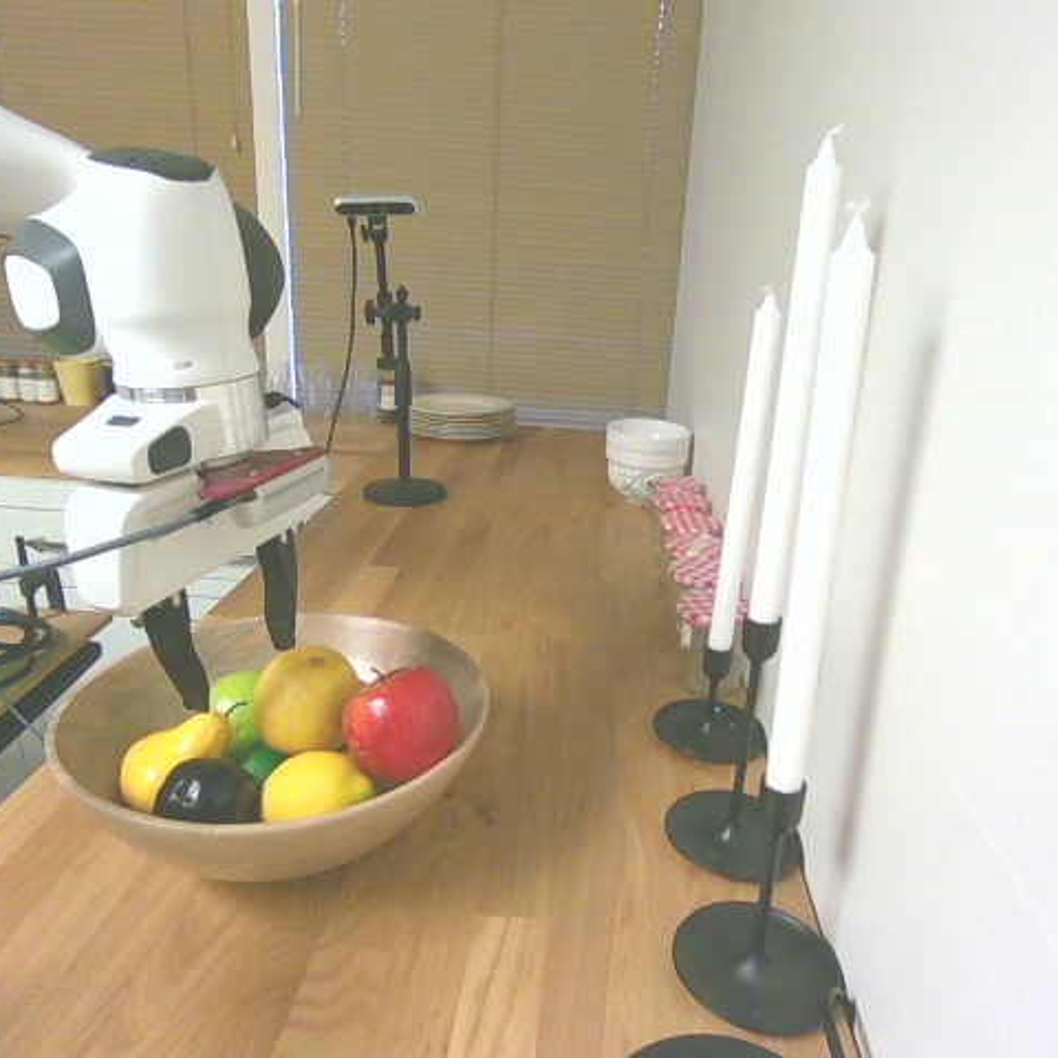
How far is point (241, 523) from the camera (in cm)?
58.0
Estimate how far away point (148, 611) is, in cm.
54.6
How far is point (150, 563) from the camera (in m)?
0.514
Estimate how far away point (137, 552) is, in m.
0.504
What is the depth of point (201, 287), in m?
0.494
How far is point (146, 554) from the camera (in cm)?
51.0
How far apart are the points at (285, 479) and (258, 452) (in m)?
0.035
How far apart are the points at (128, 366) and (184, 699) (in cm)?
22.4
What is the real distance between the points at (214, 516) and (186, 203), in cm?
19.0
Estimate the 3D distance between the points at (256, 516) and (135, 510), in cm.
10.8
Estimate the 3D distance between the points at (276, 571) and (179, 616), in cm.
9.2
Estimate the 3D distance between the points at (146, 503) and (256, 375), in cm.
10.4
